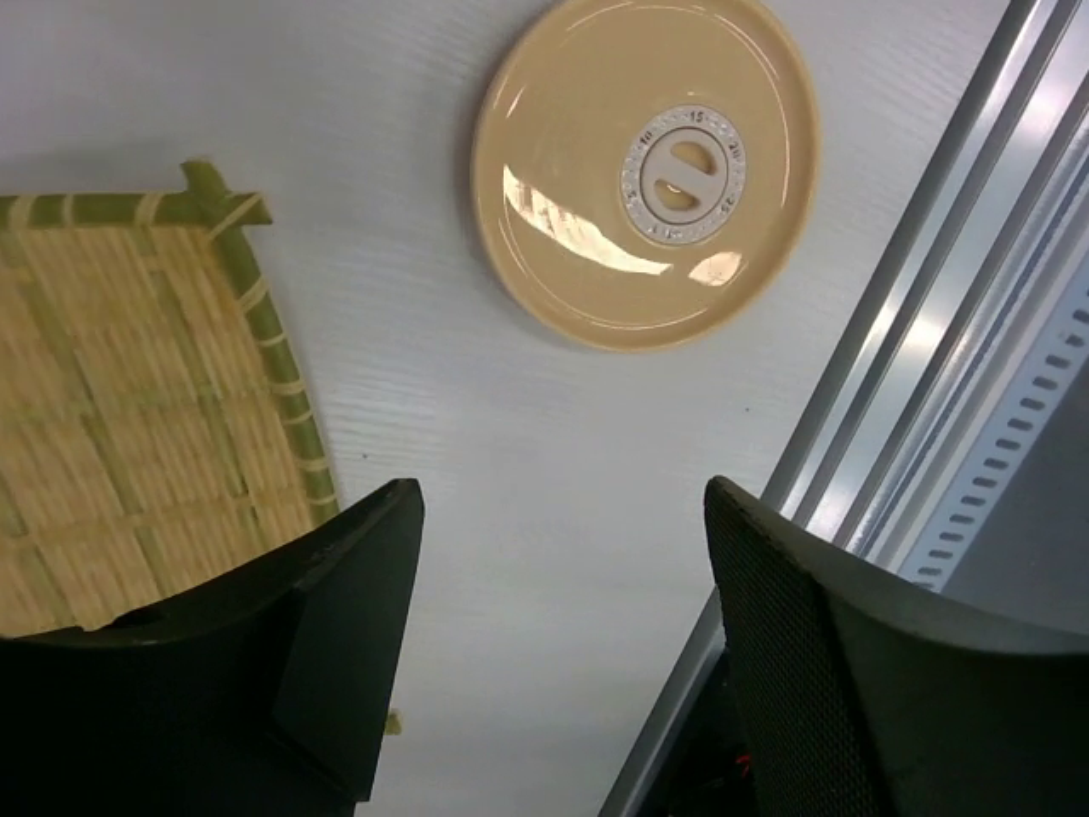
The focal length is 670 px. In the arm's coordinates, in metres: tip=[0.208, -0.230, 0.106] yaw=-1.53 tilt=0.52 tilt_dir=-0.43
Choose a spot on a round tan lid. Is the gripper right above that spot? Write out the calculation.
Round tan lid: at (649, 145)
Spot straight below the gripper: (491, 359)
Gap right in the image: about 0.052 m
Gap up in the image: about 0.070 m
Image right, in the arm's axes = (cos(yaw), sin(yaw)) = (cos(-1.53), sin(-1.53)) = (0.041, -0.999)
Image up, in the arm's axes = (-sin(yaw), cos(yaw)) = (0.999, 0.041)
Move = gap right * image right + gap up * image up = 0.052 * (0.041, -0.999) + 0.070 * (0.999, 0.041) = (0.072, -0.049) m
New position = tip + move = (0.208, -0.230) + (0.072, -0.049) = (0.280, -0.279) m
Distance to move = sqrt(0.072^2 + (-0.049)^2) = 0.087 m
Lined up (within 0.02 m)? 0.087 >= 0.02, so no
